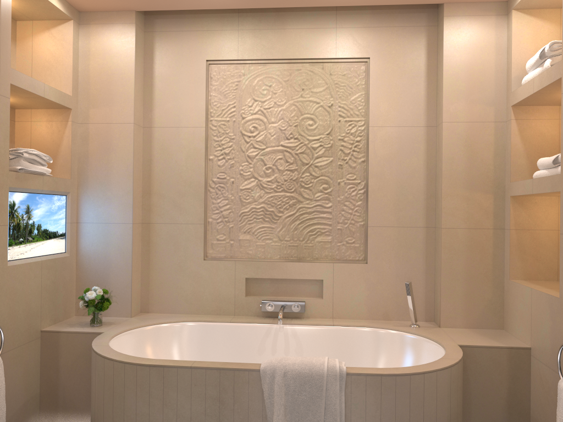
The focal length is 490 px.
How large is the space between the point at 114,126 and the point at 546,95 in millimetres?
2535

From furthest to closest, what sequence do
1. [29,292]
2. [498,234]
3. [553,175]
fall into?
[498,234]
[29,292]
[553,175]

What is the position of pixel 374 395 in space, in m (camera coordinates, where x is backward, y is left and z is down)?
(-2.08, -0.39, 0.79)

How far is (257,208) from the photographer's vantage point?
3.21 m

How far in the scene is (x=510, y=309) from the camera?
2806mm

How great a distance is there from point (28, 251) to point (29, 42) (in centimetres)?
138

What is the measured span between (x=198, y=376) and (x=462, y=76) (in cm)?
226

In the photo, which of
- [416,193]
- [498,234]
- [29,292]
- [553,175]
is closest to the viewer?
[553,175]

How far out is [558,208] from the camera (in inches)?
110

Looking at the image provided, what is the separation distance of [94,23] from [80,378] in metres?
2.18

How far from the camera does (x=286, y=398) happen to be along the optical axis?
6.76ft

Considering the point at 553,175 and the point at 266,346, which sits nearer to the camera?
the point at 553,175

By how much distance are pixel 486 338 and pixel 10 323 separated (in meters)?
2.53

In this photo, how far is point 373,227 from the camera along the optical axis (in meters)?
3.12

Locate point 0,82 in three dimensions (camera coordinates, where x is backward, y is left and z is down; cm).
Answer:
(-239, 138, -63)

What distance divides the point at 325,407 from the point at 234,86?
82.3 inches

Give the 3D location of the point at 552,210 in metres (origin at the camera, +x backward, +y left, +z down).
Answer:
(-2.81, -1.56, 0.00)

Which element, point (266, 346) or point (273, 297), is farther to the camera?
point (273, 297)

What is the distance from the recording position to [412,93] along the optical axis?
3.10 meters

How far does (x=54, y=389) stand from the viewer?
2.75 metres

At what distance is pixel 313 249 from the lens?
318 centimetres

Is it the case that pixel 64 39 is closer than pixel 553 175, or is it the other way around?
pixel 553 175

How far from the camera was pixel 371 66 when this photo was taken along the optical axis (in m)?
3.13
